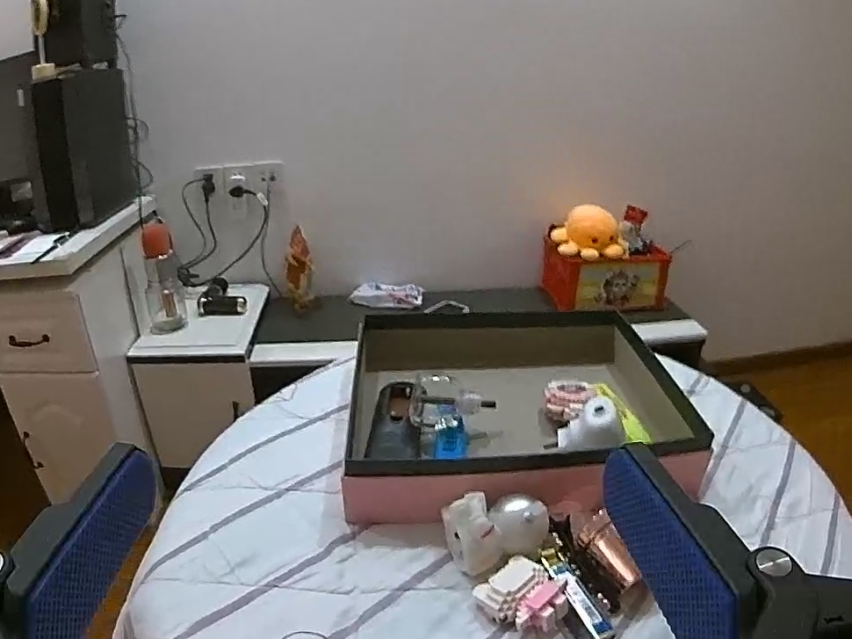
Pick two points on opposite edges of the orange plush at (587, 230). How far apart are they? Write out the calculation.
Actual span ≈ 14.4 cm
Edge pixels: (586, 204), (589, 261)
Apparent span = √((589 − 586)² + (261 − 204)²) = 57 px
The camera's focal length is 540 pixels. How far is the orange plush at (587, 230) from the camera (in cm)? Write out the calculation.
Depth = focal length × actual span / apparent span = 540 × 14.4 / 57 = 136.4 cm
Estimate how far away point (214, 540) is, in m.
0.338
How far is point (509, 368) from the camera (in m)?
0.542
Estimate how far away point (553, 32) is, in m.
1.276
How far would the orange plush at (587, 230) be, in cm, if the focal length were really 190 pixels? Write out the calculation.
Depth = focal length × actual span / apparent span = 190 × 14.4 / 57 = 48.0 cm
